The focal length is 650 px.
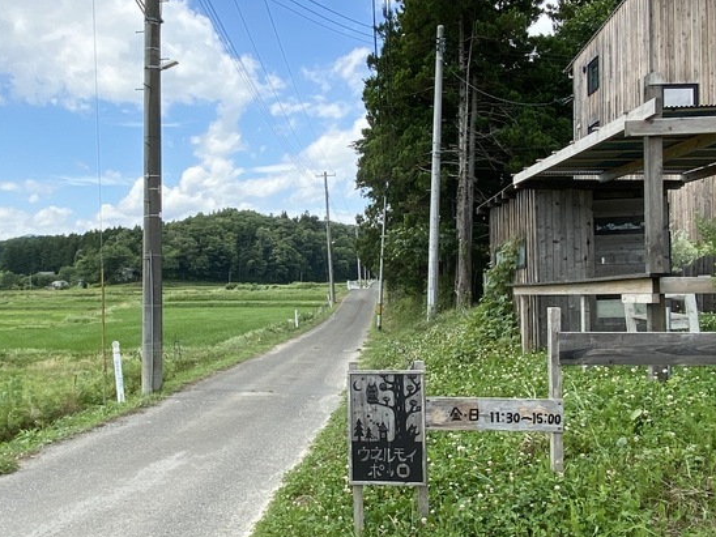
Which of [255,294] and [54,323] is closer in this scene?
[54,323]

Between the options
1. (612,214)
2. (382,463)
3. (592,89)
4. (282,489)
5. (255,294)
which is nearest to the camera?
(382,463)

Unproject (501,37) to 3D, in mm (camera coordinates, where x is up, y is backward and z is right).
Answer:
(7344, -21337, 4484)

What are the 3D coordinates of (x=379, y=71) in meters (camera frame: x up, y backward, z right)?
(7.83, -26.16, 0.80)

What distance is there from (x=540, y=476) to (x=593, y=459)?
49 centimetres

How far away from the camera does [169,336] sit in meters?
27.5

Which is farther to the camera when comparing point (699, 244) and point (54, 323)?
point (54, 323)

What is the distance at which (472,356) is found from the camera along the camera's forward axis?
1118 cm

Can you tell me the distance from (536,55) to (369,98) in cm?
881

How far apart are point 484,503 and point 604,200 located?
778 cm

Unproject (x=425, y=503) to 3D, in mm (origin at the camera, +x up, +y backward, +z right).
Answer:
(-1563, -4334, 437)

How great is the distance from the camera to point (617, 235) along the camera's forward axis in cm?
1098

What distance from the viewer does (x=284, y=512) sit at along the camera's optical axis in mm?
5324

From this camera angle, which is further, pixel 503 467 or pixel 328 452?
pixel 328 452

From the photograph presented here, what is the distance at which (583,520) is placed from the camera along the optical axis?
159 inches

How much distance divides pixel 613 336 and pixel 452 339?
8.26 metres

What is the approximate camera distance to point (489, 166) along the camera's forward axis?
23.8m

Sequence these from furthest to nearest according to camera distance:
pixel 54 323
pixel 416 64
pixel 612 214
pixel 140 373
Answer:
pixel 54 323 > pixel 416 64 > pixel 140 373 > pixel 612 214

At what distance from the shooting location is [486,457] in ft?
17.2

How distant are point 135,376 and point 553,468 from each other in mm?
11343

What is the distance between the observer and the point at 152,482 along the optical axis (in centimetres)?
650

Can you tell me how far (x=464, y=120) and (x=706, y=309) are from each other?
37.9ft

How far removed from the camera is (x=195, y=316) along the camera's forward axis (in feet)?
146
